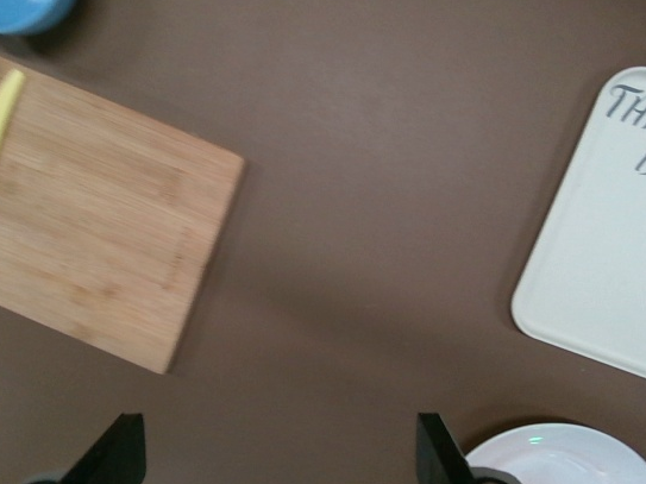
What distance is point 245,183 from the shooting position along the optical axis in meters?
0.455

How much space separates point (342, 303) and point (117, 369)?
0.249 meters

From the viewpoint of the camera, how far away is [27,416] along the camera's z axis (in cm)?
49.0

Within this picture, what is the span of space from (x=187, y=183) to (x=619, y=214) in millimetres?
413

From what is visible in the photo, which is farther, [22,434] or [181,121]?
[22,434]

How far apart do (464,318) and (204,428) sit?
0.969 ft

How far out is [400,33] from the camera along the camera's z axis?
17.11 inches

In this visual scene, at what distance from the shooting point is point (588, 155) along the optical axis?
0.436 meters

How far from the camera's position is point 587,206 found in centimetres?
44.1

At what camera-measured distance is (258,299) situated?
467 mm

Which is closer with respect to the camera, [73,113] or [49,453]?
[73,113]

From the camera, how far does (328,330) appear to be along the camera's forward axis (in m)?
0.467

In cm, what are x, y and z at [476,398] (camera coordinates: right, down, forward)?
(15.6, 16.0, 46.9)

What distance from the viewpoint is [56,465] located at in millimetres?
495

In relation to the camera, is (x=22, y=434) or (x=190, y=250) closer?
(x=190, y=250)

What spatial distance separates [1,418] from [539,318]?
58.0 centimetres

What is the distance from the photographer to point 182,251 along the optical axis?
1.481 feet

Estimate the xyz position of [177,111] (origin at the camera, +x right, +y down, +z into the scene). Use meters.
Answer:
(-0.143, -0.129, 0.450)

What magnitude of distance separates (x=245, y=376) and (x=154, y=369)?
9.4 cm

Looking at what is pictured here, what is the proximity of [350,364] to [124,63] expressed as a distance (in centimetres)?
37.5

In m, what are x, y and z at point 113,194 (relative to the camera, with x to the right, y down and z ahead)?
(-0.207, -0.047, 0.449)
